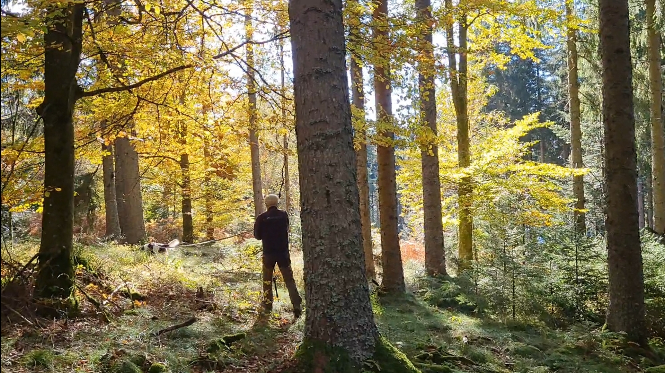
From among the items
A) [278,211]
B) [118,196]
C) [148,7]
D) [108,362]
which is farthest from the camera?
[118,196]

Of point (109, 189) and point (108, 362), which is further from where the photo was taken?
point (109, 189)

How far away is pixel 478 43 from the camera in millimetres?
12508

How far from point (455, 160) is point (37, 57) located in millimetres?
12334

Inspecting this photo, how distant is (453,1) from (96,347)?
12.4m

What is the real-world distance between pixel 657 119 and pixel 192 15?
1300cm

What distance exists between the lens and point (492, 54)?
1077cm

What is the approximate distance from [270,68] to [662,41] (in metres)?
13.8

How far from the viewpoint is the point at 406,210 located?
25.7m

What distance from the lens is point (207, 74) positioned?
7551 millimetres

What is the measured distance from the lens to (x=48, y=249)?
16.9ft

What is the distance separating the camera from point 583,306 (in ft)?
25.2

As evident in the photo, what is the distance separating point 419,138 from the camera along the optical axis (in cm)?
730

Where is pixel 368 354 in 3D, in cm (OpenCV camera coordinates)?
(30, 140, 355)

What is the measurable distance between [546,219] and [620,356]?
760 cm

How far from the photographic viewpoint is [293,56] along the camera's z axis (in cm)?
372

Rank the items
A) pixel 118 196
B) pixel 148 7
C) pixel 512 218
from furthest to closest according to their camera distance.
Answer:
1. pixel 118 196
2. pixel 512 218
3. pixel 148 7

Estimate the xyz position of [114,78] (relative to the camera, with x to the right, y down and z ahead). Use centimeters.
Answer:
(-354, -174, 687)

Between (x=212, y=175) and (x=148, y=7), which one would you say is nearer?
(x=148, y=7)

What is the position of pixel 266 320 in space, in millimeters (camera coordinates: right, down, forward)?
(-945, 1918, 6070)

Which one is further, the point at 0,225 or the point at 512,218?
the point at 512,218

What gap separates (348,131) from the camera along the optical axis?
3.71 m

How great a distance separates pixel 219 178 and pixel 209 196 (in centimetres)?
97
